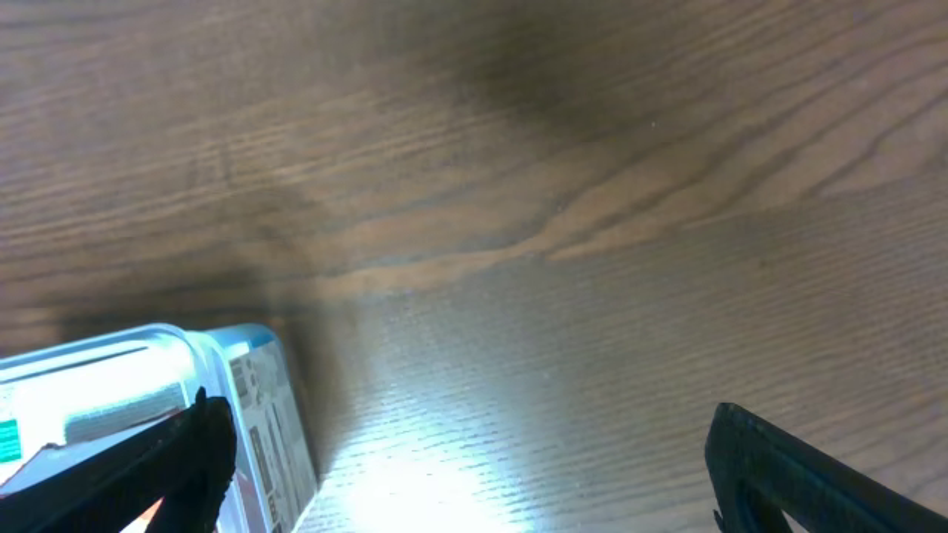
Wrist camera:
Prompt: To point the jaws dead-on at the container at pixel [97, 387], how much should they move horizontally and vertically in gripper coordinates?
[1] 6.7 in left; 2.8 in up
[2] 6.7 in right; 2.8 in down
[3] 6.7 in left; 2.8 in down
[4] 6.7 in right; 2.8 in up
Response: 3

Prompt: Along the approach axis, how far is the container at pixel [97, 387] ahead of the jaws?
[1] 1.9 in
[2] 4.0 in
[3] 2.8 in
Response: 2

